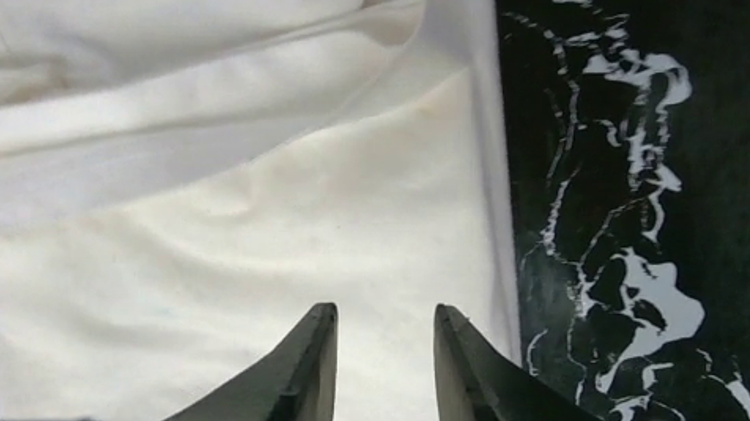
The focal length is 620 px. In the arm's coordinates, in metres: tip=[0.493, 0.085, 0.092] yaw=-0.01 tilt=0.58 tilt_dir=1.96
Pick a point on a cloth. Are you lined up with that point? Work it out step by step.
Cloth: pixel (189, 108)
Where the gripper would land: (434, 230)
Gap right in the image ≈ -0.074 m
Gap up in the image ≈ 0.042 m
Image right, in the arm's axes = (cos(yaw), sin(yaw)) = (cos(-0.01), sin(-0.01)) = (1.000, -0.010)
Image up, in the arm's axes = (-sin(yaw), cos(yaw)) = (0.010, 1.000)
Move = gap right × image right + gap up × image up = -0.074 × (1.000, -0.010) + 0.042 × (0.010, 1.000) = (-0.074, 0.043) m
New position = tip + move = (0.493, 0.085) + (-0.074, 0.043) = (0.419, 0.128) m
Distance to move = √((-0.074)² + 0.043²) = 0.086 m
Lined up (within 0.02 m)? 0.086 ≥ 0.02, so no
